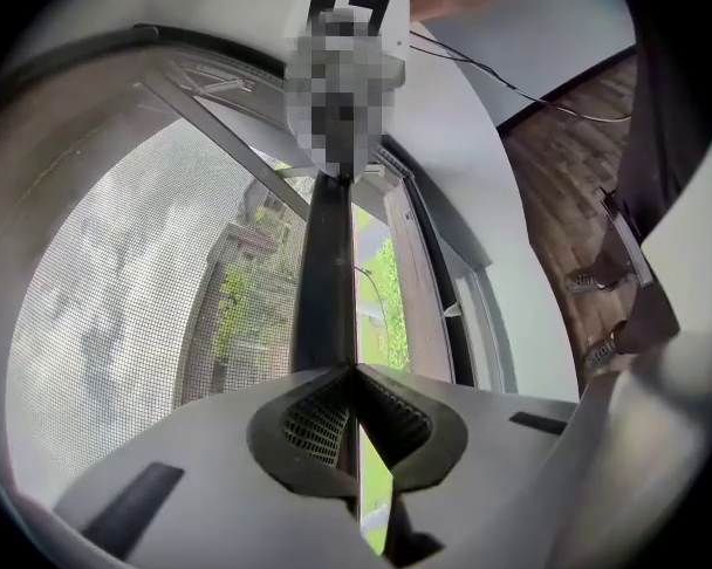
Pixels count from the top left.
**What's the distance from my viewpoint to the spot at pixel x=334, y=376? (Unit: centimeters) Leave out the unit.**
9.6

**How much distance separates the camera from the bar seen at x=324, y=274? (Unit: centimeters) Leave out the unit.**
12.8

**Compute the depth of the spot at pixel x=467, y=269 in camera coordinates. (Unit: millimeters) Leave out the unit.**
964

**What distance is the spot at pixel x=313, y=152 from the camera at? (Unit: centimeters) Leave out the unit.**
14.9

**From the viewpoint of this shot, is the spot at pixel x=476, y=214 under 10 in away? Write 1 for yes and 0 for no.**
0

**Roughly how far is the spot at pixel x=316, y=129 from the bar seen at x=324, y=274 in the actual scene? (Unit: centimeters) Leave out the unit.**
13.9

